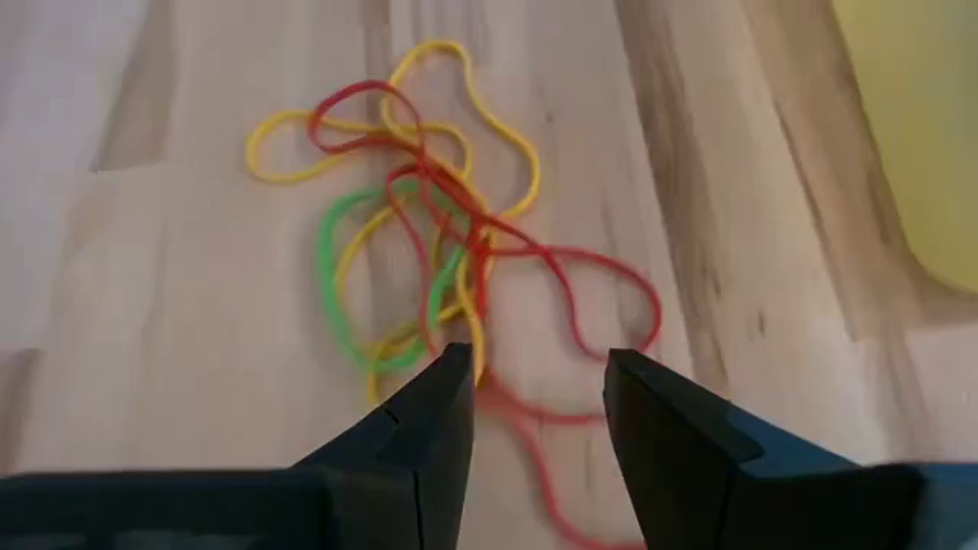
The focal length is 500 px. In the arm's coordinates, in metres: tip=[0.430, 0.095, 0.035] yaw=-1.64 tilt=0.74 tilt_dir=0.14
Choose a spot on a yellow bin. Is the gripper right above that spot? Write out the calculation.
Yellow bin: pixel (911, 37)
Going straight down, the gripper lands at: (559, 385)
Error right in the picture ≈ 0.122 m
Error up in the picture ≈ 0.112 m
Picture right, in the arm's axes = (cos(yaw), sin(yaw)) = (cos(-1.64), sin(-1.64)) = (-0.069, -0.998)
Picture up, in the arm's axes = (-sin(yaw), cos(yaw)) = (0.998, -0.069)
Move = error right * picture right + error up * picture up = 0.122 * (-0.069, -0.998) + 0.112 * (0.998, -0.069) = (0.103, -0.129) m
Target = tip + move = (0.430, 0.095) + (0.103, -0.129) = (0.533, -0.034) m
Length of the move = sqrt(0.103^2 + (-0.129)^2) = 0.165 m
Lined up (within 0.02 m)? 0.165 >= 0.02, so no
